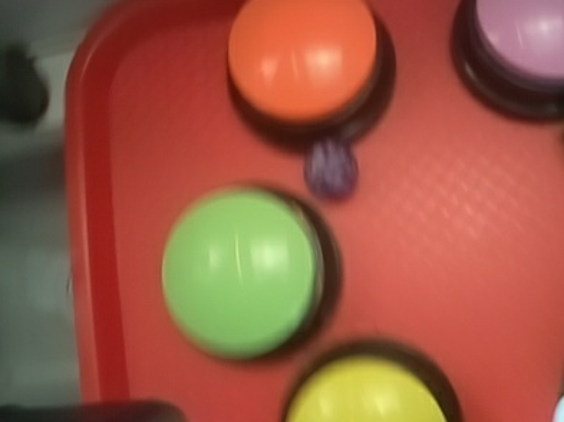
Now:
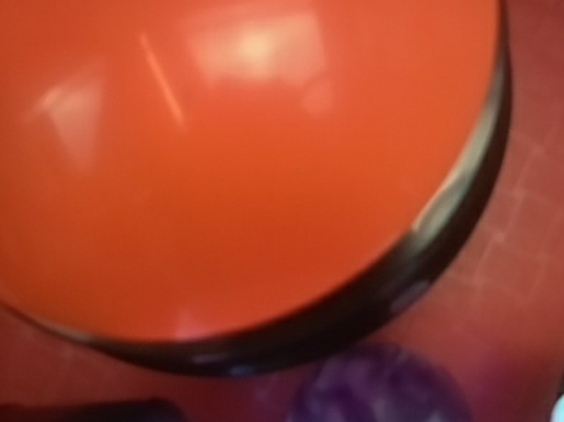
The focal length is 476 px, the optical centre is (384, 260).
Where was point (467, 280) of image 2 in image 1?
[374, 137]
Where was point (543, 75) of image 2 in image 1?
[416, 78]
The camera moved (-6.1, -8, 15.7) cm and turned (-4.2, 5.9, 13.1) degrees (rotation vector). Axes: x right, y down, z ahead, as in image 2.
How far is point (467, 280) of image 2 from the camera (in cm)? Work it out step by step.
Match in image 1: (374, 137)
Lens distortion: small
Corrected for the turn = (374, 137) rotated by (4.2, -5.9, -13.1) degrees = (292, 109)
Parallax in x = 292 - 467 = -175 px
Pixels from centre = 292 - 384 = -92 px
Depth = (focal length × move right - pixels from centre × move ahead) / parallax = (476 × (-6.1) - (-92) × 15.7) / (-175) = (-2903.6 - (-1444.4)) / (-175) = -1459.2 / (-175) = 8.3 cm
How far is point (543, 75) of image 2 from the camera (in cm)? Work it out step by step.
Match in image 1: (416, 78)
Lens distortion: small
Corrected for the turn = (416, 78) rotated by (4.2, -5.9, -13.1) degrees = (320, 39)
Parallax in x = 320 - 543 = -223 px
Pixels from centre = 320 - 384 = -64 px
Depth = (focal length × move right - pixels from centre × move ahead) / parallax = (476 × (-6.1) - (-64) × 15.7) / (-223) = (-2903.6 - (-1004.8)) / (-223) = -1898.8 / (-223) = 8.5 cm
